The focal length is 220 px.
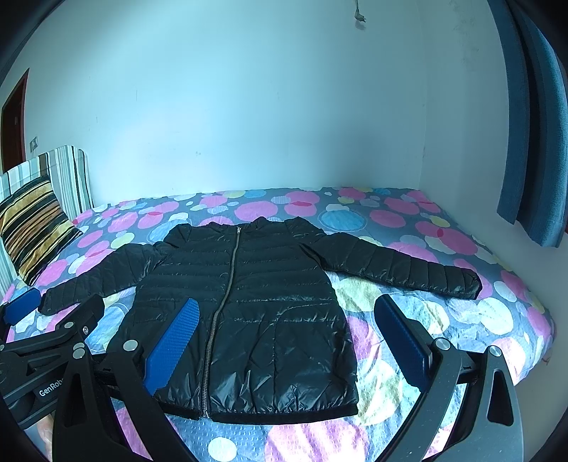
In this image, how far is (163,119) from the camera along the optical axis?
777 millimetres

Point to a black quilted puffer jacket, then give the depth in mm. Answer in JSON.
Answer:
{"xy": [256, 301], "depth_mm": 366}

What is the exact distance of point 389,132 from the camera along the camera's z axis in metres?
0.86

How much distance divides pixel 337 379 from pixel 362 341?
0.10 m

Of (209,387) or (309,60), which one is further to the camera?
(309,60)

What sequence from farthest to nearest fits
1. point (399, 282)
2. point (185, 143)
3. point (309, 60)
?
point (185, 143) → point (309, 60) → point (399, 282)

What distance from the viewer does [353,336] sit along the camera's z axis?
322 mm

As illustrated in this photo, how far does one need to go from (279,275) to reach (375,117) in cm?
85.3

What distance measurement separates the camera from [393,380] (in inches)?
9.54

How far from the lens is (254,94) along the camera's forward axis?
30.23 inches

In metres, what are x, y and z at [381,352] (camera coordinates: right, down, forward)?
(0.149, 0.178, 0.290)

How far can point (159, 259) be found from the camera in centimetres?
47.0

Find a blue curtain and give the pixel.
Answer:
(528,124)

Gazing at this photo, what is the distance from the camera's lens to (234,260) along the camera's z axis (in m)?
0.50

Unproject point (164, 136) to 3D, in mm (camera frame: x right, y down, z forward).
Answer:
(-571, -476, 819)

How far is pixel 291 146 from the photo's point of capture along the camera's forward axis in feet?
2.93

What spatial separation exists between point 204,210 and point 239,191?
21.4 cm

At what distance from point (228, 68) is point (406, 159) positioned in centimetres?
93.5

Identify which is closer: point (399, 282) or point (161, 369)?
point (161, 369)
